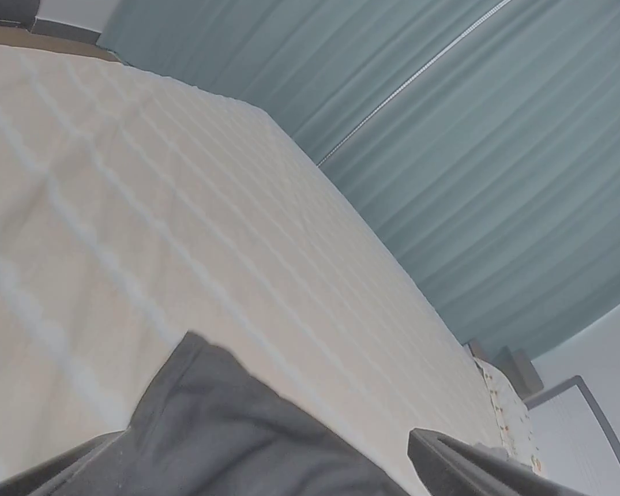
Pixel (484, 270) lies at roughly 1485 millimetres from the camera.
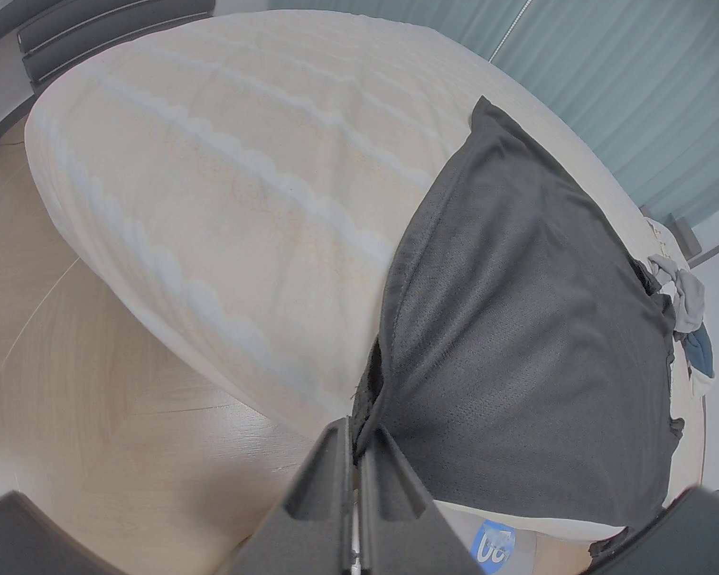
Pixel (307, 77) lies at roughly 193 millimetres from the camera.
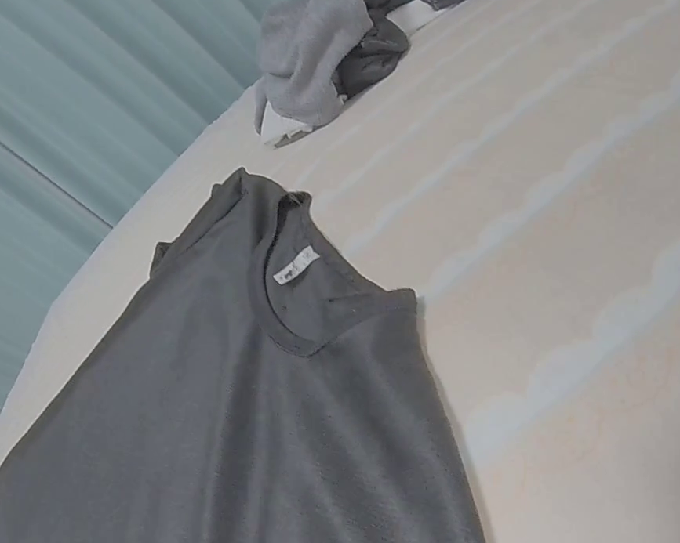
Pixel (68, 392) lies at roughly 432 millimetres from the camera.
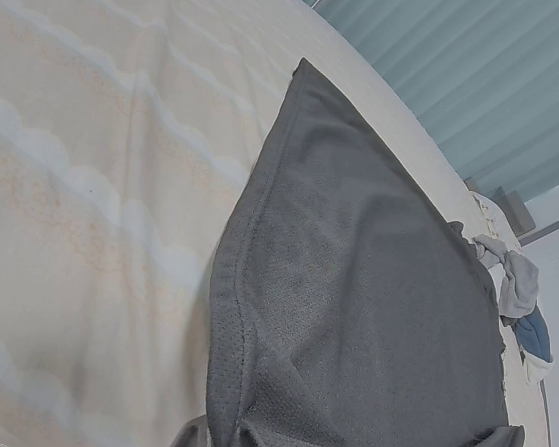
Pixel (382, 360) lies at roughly 184 millimetres from the camera.
